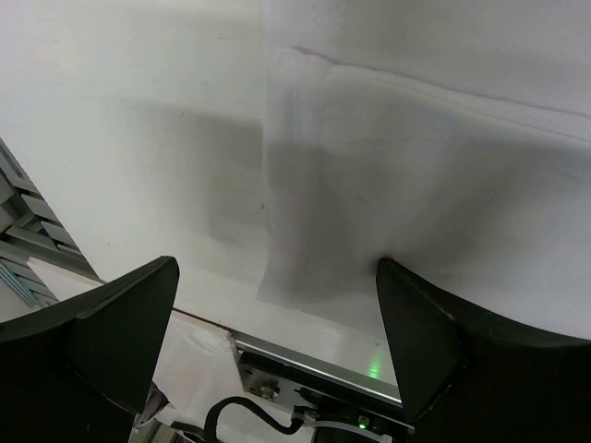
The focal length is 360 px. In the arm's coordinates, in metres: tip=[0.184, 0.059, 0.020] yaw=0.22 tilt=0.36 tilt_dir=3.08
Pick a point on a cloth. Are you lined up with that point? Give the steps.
Cloth: pixel (428, 128)
Where the gripper would land: (288, 239)
Error right in the image ~ 0.043 m
Error up in the image ~ 0.065 m
Image right, in the arm's axes = (cos(yaw), sin(yaw)) = (cos(0.22), sin(0.22)) = (0.976, 0.218)
Image up, in the arm's axes = (-sin(yaw), cos(yaw)) = (-0.218, 0.976)
Move = error right * image right + error up * image up = 0.043 * (0.976, 0.218) + 0.065 * (-0.218, 0.976) = (0.028, 0.073) m
Target = tip + move = (0.184, 0.059) + (0.028, 0.073) = (0.212, 0.132) m
Length of the move = sqrt(0.028**2 + 0.073**2) = 0.078 m
Lined up (within 0.02 m)? 0.078 >= 0.02, so no
